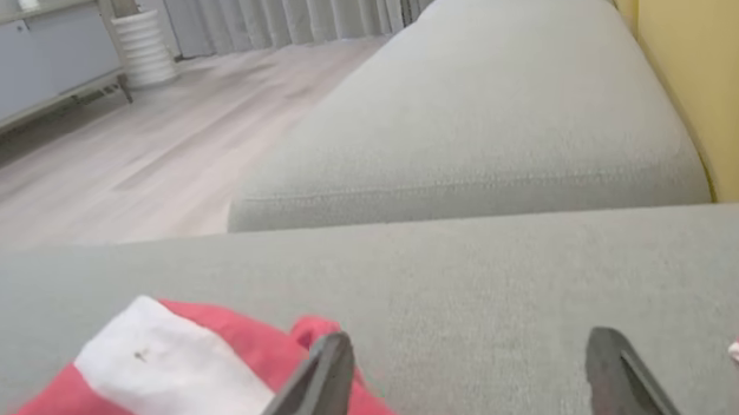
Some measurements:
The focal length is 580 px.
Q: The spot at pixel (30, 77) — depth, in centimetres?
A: 273.7 cm
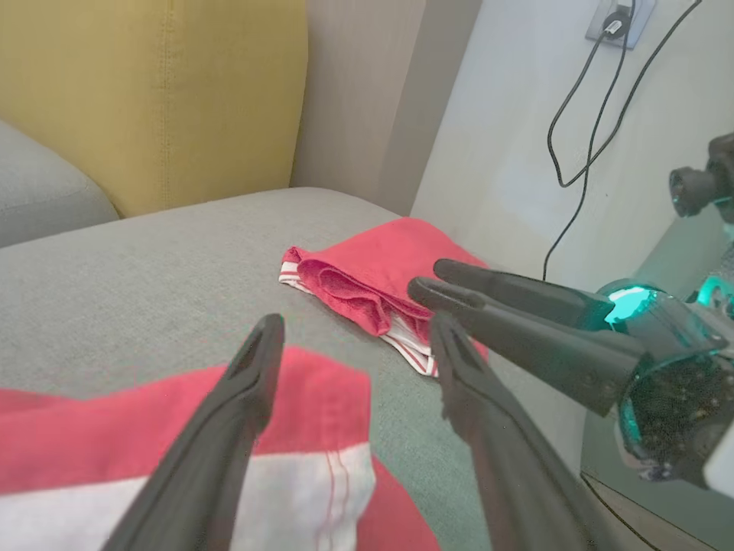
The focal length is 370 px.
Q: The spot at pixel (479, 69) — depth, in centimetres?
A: 78.6 cm
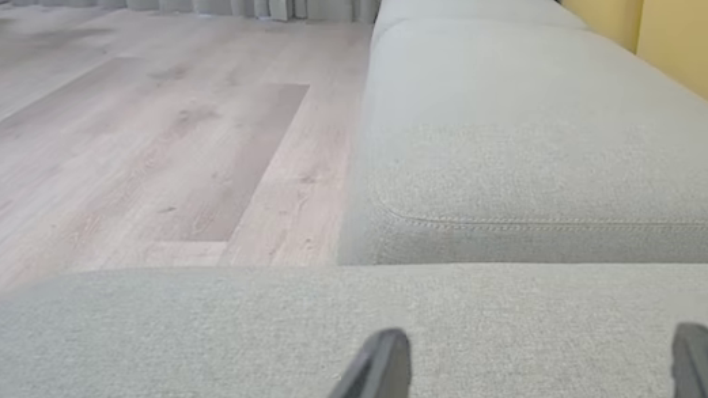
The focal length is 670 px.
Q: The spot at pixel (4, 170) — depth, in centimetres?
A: 172.3 cm
